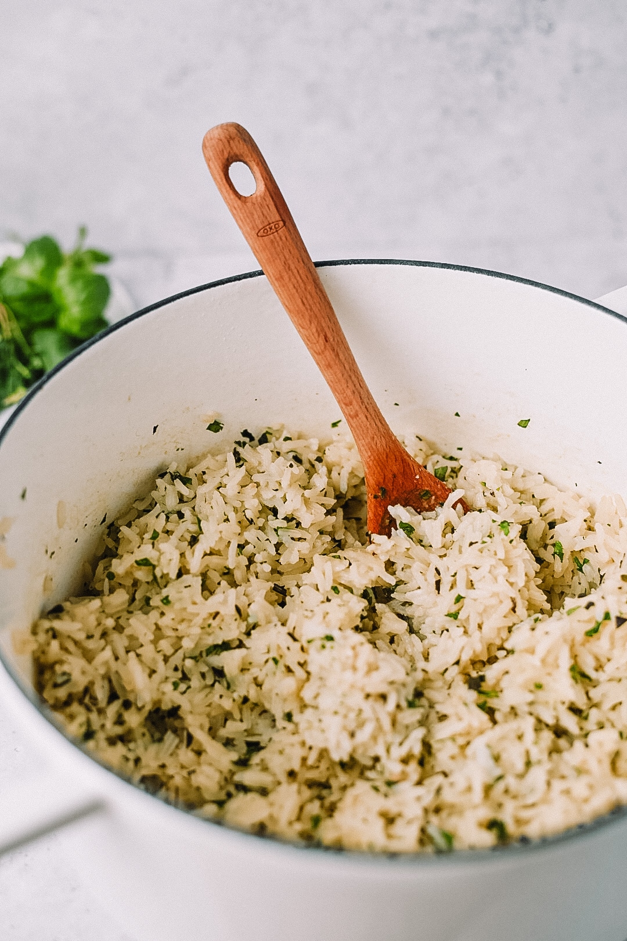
The wooden spoon is how far from the camera?

Somewhere near 0.661 meters.

I'd like the distance from the camera to the spot at pixel (96, 417).

About 0.647 meters.

So how far away from us is the spot at pixel (421, 486) in this picture?

Its depth is about 0.694 meters.

I want to know how far the spot at pixel (157, 338) is from the camera.

Somewhere near 0.659 meters.

From the wooden spoon at (318, 326), how far is the spot at pixel (157, 338)?

About 0.080 meters.

Estimate the distance that separates the spot at pixel (216, 489) and the spot at pixel (96, 417).

0.076 meters or so.

the depth at the spot at pixel (216, 489)?

0.685 meters or so.

